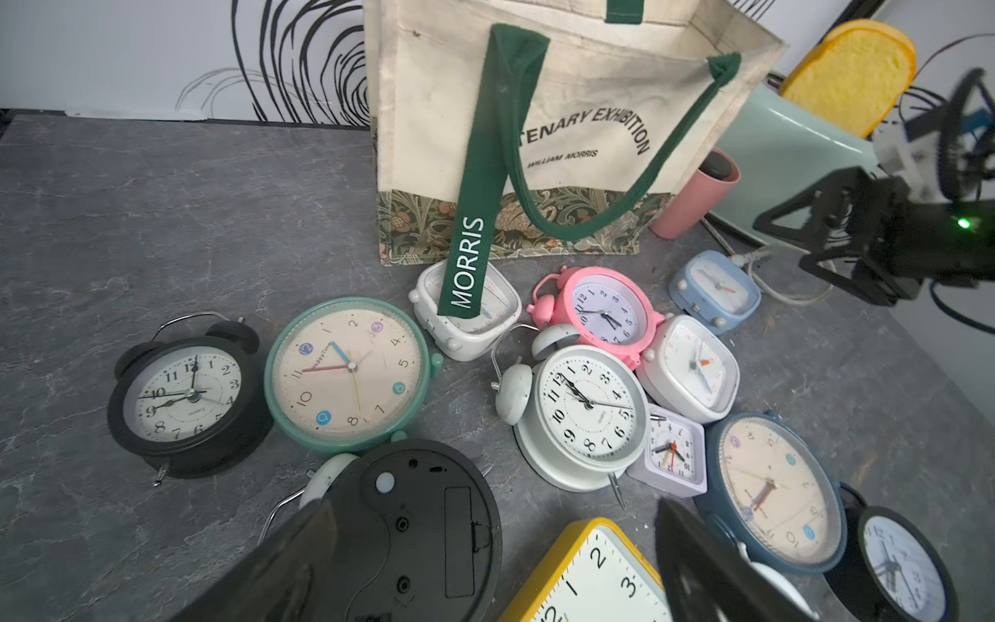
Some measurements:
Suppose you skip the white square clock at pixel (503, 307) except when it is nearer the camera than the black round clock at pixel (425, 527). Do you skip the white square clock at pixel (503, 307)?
Yes
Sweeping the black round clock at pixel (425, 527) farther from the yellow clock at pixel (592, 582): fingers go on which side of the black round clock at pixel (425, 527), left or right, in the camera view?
Right
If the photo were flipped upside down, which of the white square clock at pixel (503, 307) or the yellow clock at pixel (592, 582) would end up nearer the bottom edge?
The white square clock
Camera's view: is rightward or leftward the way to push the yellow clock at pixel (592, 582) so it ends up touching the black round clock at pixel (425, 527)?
Leftward
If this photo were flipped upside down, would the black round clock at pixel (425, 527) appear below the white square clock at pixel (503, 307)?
No
